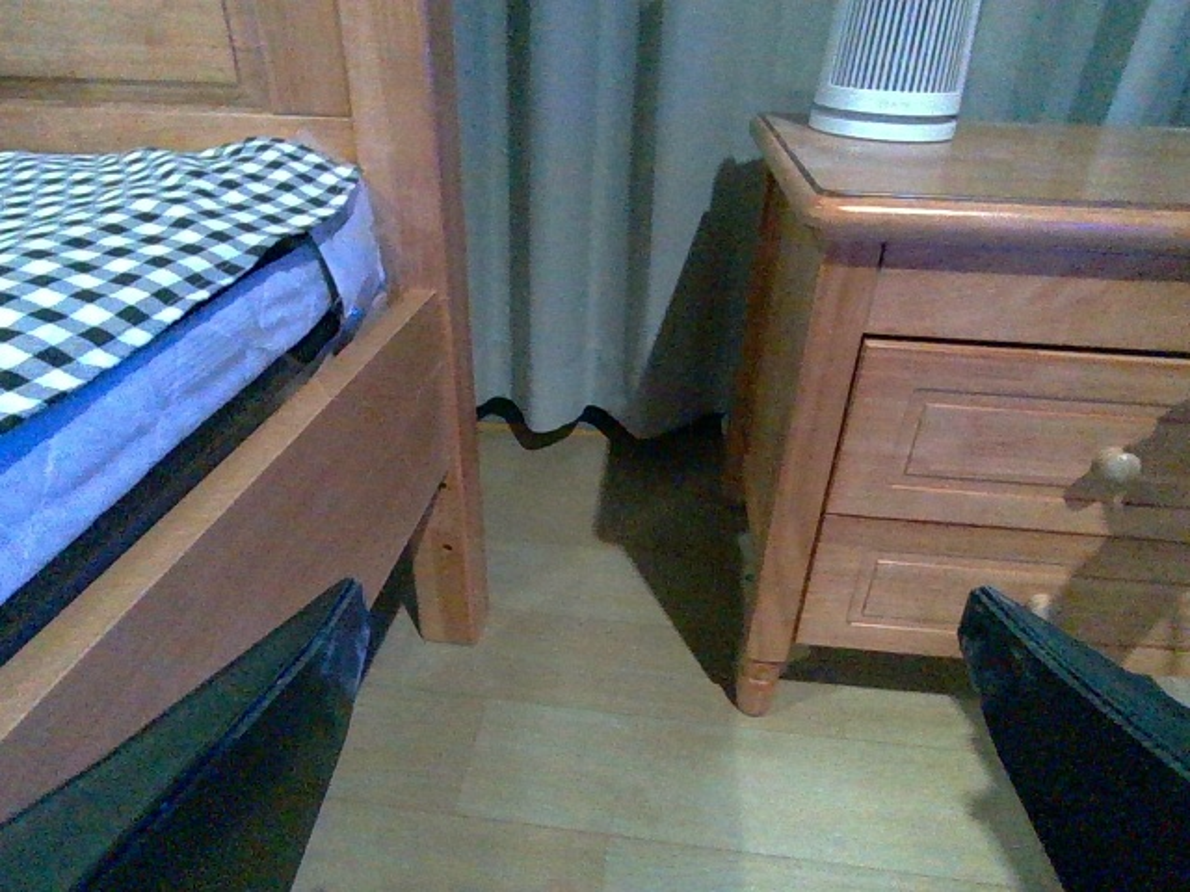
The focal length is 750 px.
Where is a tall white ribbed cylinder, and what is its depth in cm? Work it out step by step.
Pixel: (897, 64)
Endpoints: (826, 51), (964, 79)
Size in the image = √((964 − 826)² + (79 − 51)²) = 141 px
Actual size ≈ 11.8 cm
Depth = focal length × actual size ÷ size in the image = 750 × 11.8 ÷ 141 = 62.8 cm
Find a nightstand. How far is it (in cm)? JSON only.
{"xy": [800, 372], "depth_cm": 49.4}
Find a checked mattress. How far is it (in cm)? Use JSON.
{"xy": [131, 244], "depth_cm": 33.5}
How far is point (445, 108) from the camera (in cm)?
51.7
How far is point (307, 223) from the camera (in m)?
0.415
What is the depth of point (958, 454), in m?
0.521
